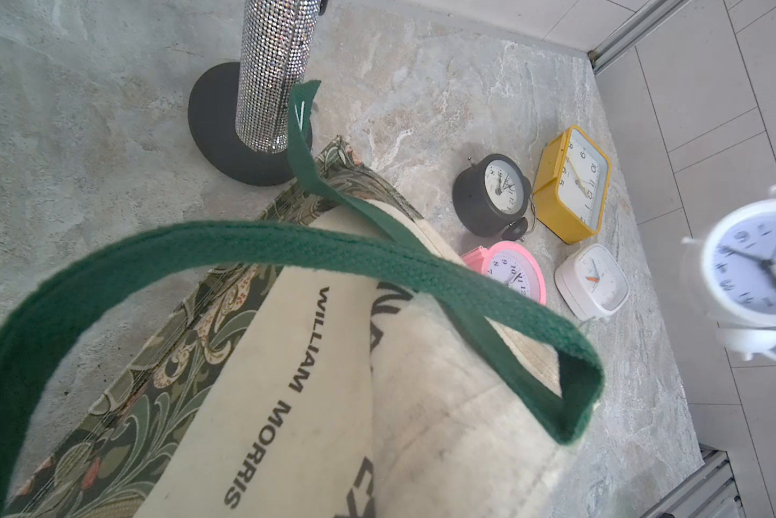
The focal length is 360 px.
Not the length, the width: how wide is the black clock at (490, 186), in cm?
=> Around 10.0 centimeters.
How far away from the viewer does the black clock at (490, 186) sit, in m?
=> Around 0.439 meters.
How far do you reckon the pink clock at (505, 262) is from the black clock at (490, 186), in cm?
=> Around 9.0 centimeters.
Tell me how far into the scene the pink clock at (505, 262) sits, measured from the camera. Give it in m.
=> Around 0.455 meters.
